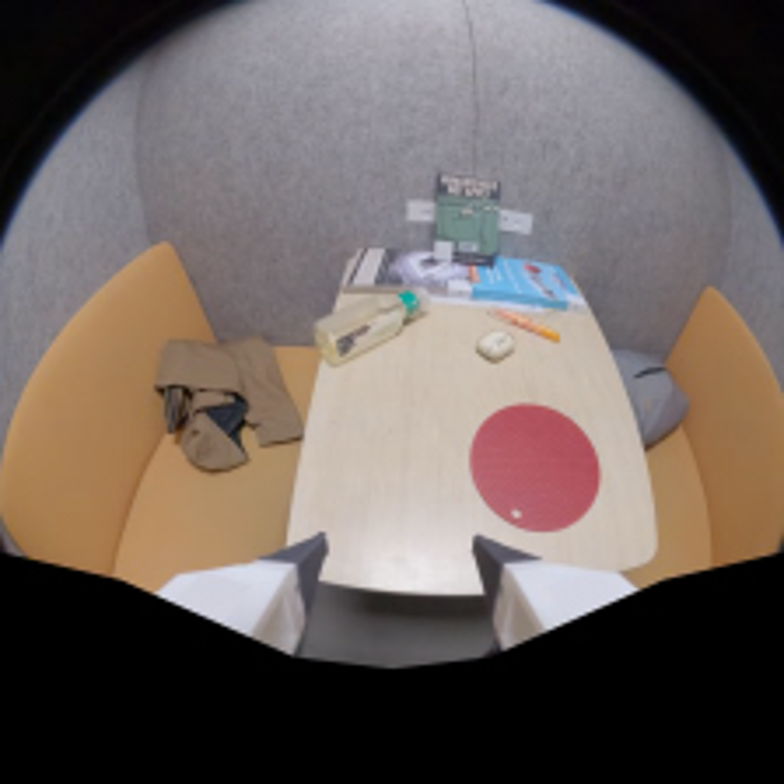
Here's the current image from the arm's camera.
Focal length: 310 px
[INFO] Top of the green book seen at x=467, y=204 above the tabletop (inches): 8.3
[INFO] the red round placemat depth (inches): 12.6
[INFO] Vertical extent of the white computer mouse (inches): 1.0
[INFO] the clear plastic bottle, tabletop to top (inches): 2.1
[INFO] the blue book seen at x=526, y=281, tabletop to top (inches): 1.1
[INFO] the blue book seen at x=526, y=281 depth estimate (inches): 22.7
